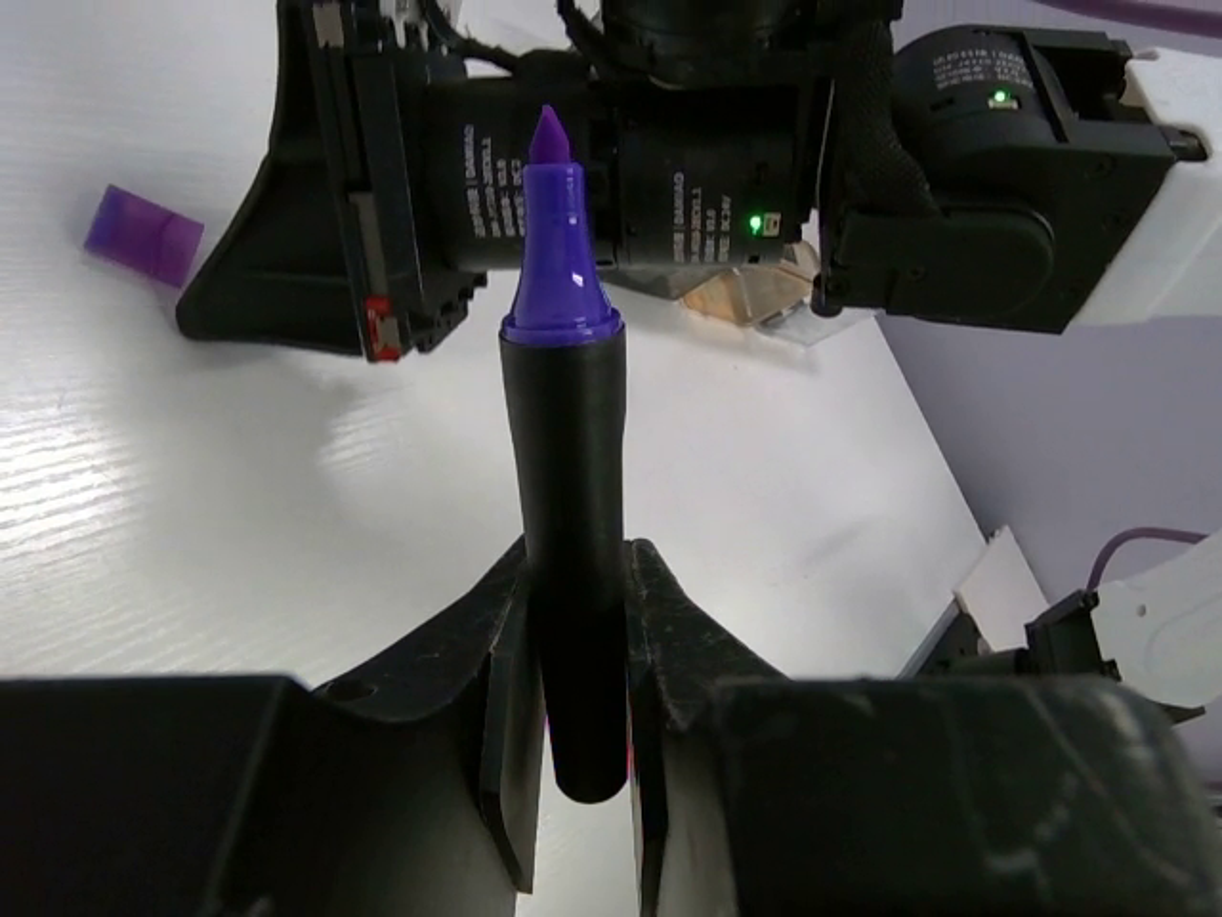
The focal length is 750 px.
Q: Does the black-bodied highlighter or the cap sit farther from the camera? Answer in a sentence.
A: Of the black-bodied highlighter and the cap, the more distant from the viewpoint is the cap.
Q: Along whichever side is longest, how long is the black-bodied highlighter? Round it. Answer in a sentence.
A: The estimate for the length of the black-bodied highlighter is 10 cm.
